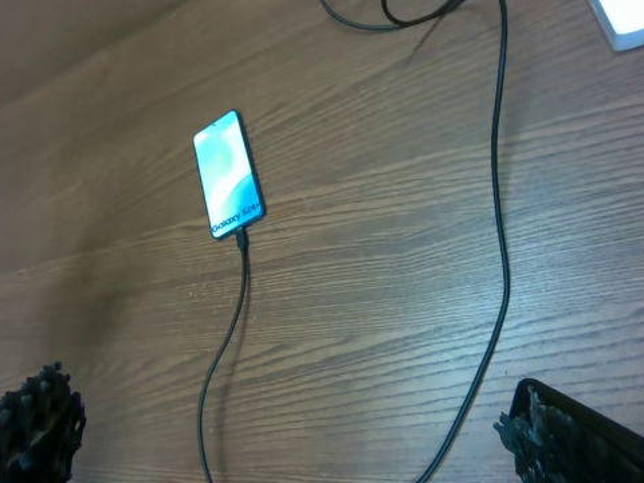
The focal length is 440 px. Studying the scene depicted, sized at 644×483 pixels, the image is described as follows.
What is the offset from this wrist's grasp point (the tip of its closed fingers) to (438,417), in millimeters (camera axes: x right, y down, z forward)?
(100, 111, 269)

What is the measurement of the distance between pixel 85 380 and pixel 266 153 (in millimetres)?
383

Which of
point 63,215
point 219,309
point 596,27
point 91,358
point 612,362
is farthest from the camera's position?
point 63,215

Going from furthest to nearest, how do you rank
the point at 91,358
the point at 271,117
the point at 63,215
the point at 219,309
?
the point at 63,215, the point at 91,358, the point at 271,117, the point at 219,309

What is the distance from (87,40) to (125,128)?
0.781 feet

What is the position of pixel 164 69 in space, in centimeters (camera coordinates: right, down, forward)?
(-24.0, -26.2, 64.7)

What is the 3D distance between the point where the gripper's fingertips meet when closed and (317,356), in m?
0.339

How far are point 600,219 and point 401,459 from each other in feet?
0.822

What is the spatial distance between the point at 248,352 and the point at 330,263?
130 mm

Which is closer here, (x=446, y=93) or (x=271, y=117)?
(x=446, y=93)

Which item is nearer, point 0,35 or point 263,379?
point 263,379

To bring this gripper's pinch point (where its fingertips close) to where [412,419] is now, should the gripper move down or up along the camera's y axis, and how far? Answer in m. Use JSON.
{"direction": "down", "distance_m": 0.116}

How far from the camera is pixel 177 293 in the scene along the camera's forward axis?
0.525 m

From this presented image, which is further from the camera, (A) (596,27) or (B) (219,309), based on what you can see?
(B) (219,309)

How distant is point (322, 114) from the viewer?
1.614 feet

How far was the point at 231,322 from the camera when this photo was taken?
1.572 feet

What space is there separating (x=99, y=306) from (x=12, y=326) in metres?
0.210

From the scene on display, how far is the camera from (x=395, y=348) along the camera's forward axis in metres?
0.393

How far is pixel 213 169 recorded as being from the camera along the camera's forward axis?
535mm

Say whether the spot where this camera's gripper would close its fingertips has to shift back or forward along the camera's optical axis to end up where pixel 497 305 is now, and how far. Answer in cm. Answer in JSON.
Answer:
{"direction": "forward", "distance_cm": 27.0}

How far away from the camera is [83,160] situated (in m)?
0.685

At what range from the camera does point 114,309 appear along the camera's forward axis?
0.569 metres

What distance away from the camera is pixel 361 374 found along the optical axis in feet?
1.314

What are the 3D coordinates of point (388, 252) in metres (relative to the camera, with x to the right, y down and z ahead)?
(0.062, 0.011, 0.417)

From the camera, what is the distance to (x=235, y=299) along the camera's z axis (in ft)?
1.587

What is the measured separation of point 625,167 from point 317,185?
27.2cm

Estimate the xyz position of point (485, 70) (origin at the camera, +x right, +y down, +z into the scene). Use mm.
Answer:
(154, -162, 419)
